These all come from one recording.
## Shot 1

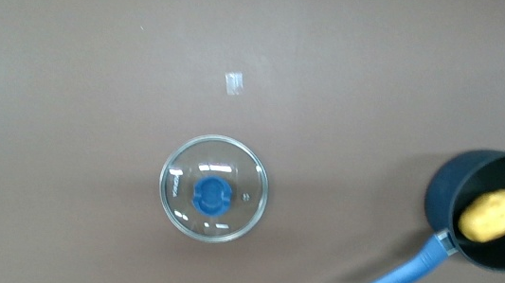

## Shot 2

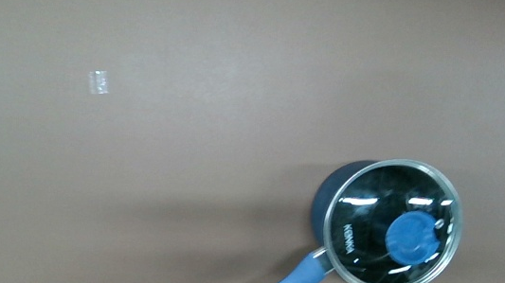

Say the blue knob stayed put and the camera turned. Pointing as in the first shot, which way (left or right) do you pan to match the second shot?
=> left
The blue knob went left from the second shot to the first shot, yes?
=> yes
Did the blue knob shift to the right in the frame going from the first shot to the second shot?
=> yes
